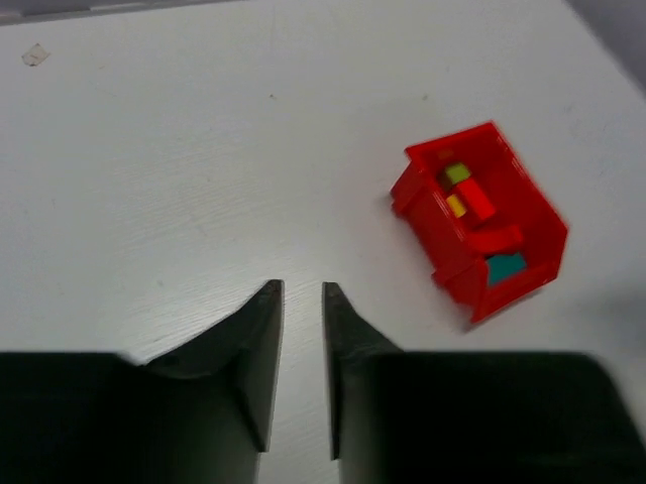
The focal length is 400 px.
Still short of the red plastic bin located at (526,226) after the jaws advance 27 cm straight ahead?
nope
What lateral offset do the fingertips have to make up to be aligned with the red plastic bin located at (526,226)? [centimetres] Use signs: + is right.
23.2
